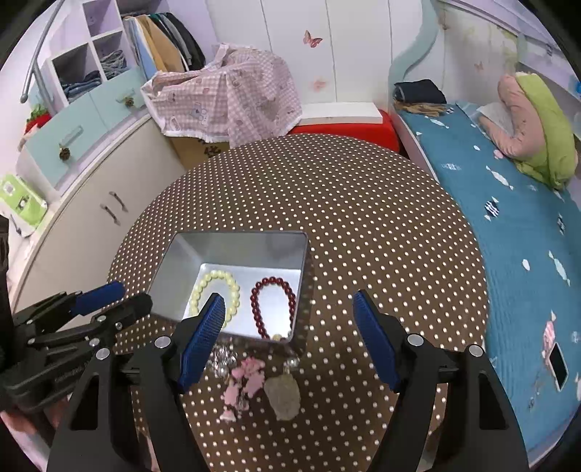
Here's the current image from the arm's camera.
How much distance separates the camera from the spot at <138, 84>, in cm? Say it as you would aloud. seventy-six centimetres
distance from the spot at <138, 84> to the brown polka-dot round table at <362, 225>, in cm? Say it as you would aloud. one hundred twenty-eight centimetres
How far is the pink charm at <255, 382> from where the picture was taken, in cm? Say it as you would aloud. eighteen centimetres
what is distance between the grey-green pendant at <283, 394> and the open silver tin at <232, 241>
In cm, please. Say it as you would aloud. sixteen centimetres
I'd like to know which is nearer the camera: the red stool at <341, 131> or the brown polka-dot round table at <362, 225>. the brown polka-dot round table
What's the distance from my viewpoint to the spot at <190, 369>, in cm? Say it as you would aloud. seven centimetres
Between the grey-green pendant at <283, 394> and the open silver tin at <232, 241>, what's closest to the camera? the grey-green pendant
